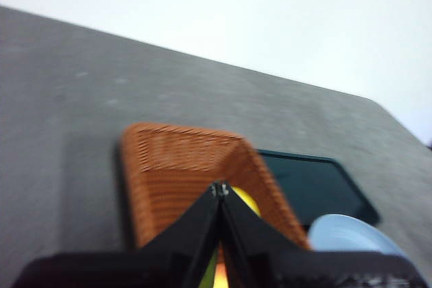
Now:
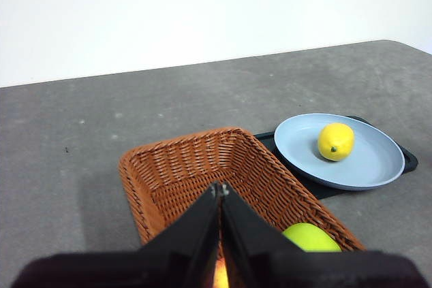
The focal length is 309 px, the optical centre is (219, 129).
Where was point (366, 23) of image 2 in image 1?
[362, 79]
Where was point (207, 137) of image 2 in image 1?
[211, 136]
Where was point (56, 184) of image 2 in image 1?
[43, 130]
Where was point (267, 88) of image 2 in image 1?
[265, 107]
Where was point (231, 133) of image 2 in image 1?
[233, 140]
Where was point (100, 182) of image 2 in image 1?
[90, 144]
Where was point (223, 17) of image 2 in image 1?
[246, 25]
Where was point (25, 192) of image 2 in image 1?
[9, 128]
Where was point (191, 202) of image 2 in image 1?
[178, 195]
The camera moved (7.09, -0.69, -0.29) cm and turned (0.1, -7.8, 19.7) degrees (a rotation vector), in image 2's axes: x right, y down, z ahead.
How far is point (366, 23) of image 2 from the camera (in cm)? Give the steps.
Match in image 1: (362, 79)
Lens distortion: small
Corrected for the turn = (362, 79) rotated by (-0.1, 7.8, -19.7) degrees = (388, 20)
Parallax in x = 388 - 366 = 22 px
Pixels from centre = 388 - 219 = 169 px
Depth = (focal length * move right - pixels from centre * move ahead) / parallax = (309 * 7.09 - 169 * (-0.29)) / 22 = (2190.81 - (-49.01)) / 22 = 2239.82 / 22 = 101.8 cm
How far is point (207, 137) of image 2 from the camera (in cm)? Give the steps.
Match in image 1: (211, 136)
Lens distortion: small
Corrected for the turn = (211, 136) rotated by (-0.1, 7.8, -19.7) degrees = (255, 132)
Parallax in x = 255 - 207 = 48 px
Pixels from centre = 255 - 219 = 36 px
Depth = (focal length * move right - pixels from centre * move ahead) / parallax = (309 * 7.09 - 36 * (-0.29)) / 48 = (2190.81 - (-10.44)) / 48 = 2201.25 / 48 = 45.9 cm
